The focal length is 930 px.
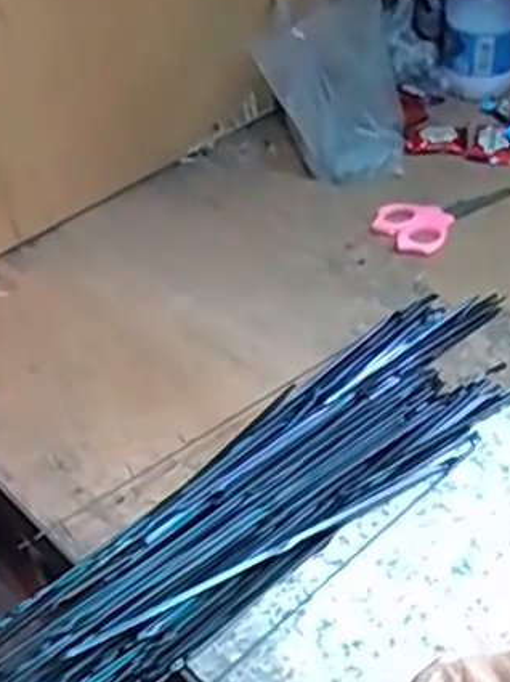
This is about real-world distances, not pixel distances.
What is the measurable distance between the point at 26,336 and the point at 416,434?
28.5 centimetres

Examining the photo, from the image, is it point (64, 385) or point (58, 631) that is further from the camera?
point (64, 385)

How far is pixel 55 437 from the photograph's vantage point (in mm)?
575

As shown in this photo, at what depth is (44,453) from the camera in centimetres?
56.4

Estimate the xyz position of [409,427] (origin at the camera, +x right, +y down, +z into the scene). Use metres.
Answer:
(0.085, 0.048, 0.510)

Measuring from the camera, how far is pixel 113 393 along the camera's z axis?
23.50 inches

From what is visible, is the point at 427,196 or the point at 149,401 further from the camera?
the point at 427,196

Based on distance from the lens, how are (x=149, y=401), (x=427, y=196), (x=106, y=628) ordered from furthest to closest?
(x=427, y=196)
(x=149, y=401)
(x=106, y=628)

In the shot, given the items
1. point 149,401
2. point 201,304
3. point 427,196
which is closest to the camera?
point 149,401

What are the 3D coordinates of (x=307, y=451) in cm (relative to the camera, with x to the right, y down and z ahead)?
(2.8, 6.0, 50.1)

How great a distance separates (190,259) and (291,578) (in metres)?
0.31

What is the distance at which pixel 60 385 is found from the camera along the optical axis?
61.2 cm

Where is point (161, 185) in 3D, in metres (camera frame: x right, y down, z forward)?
(-0.074, -0.123, 0.775)

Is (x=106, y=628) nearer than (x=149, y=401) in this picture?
Yes

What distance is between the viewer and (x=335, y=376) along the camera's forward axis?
0.55 m

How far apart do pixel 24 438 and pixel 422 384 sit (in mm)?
244

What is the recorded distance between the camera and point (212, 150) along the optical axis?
2.634ft

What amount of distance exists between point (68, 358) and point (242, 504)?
20.2 centimetres

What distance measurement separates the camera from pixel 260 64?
718mm

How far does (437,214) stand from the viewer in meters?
0.69

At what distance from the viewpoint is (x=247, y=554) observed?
452 millimetres

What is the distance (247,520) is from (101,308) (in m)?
0.24

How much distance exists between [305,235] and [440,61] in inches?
9.19
